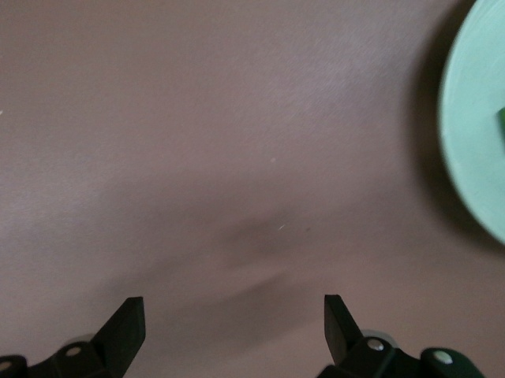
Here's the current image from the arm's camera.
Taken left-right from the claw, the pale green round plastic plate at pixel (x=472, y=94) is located 149 mm right.
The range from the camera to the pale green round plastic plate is 191 mm.
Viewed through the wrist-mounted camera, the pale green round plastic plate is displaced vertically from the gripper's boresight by 117 mm up.
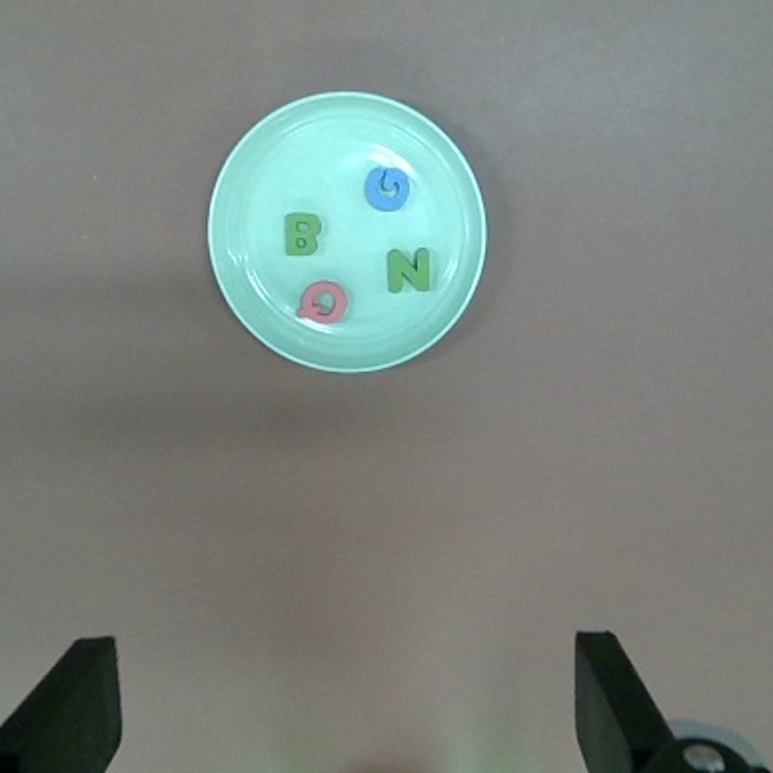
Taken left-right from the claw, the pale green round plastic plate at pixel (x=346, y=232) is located 23 mm left.
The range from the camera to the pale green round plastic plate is 573 mm.
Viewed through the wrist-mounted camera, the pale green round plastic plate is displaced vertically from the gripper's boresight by 110 mm up.
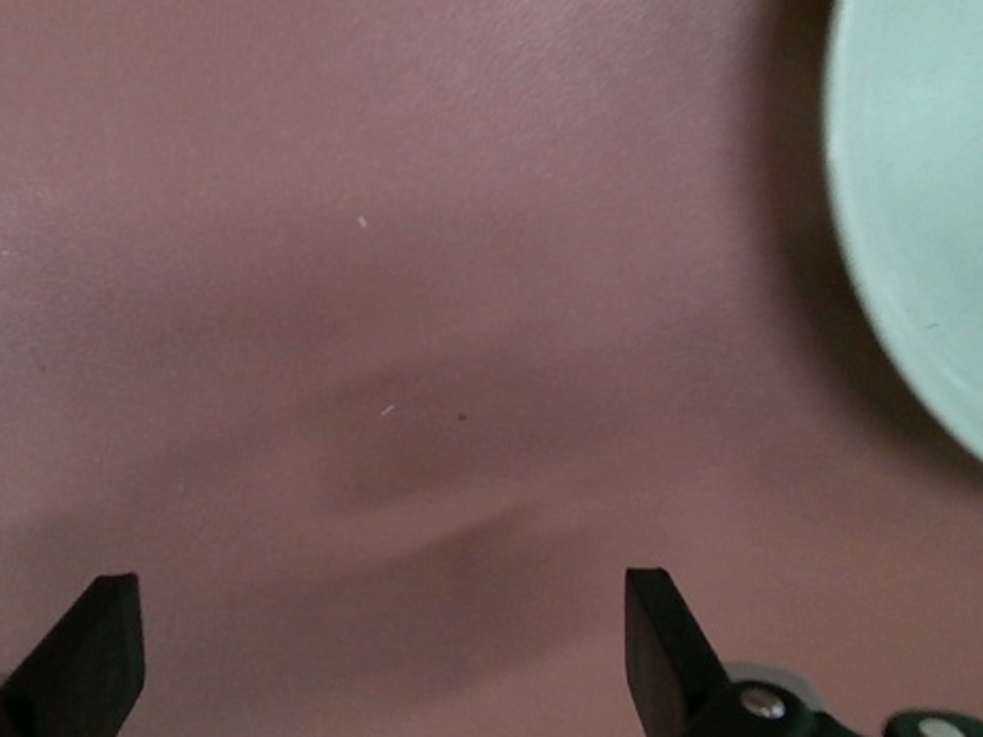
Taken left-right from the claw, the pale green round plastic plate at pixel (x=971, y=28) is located 130 mm right.
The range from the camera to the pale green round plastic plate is 181 mm.
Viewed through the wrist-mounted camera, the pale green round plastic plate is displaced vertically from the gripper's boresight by 115 mm up.
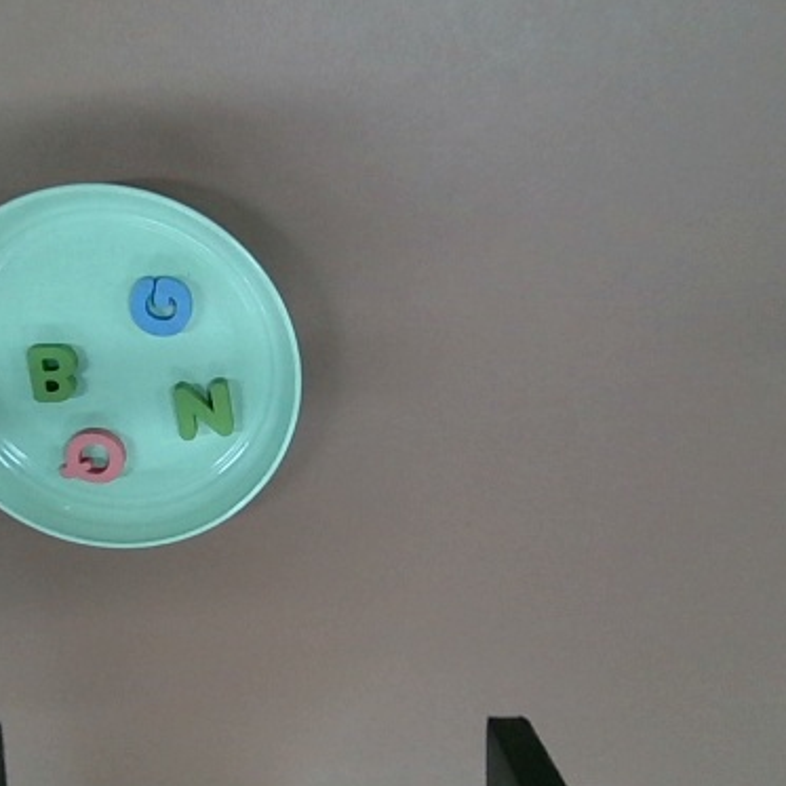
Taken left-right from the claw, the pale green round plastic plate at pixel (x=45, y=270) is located 117 mm left.
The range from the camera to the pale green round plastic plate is 418 mm.
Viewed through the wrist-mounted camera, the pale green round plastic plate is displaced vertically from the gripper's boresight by 115 mm up.
